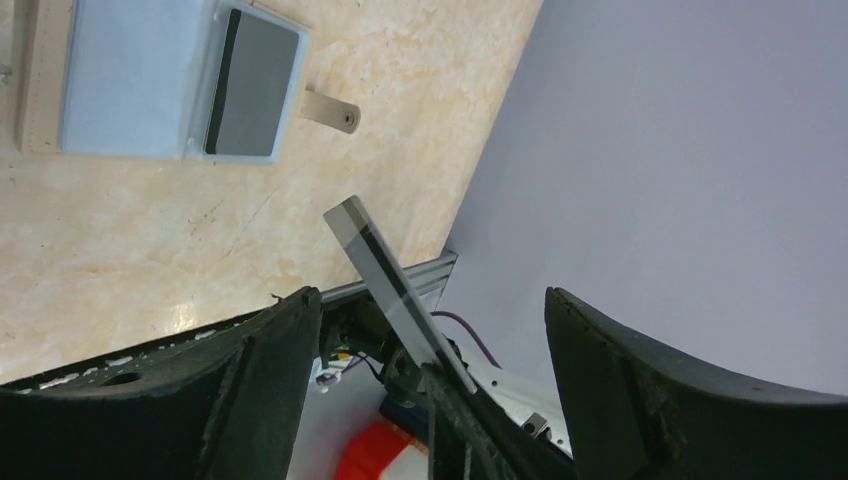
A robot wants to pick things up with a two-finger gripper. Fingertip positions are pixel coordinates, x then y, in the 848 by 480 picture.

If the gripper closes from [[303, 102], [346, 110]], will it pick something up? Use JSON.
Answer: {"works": true}

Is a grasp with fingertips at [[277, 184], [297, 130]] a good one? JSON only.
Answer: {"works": false, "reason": "misses"}

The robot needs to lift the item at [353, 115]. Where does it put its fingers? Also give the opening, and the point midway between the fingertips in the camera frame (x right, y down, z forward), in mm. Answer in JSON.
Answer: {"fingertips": [[314, 134], [333, 80]], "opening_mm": 43, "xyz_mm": [-83, -102, 332]}

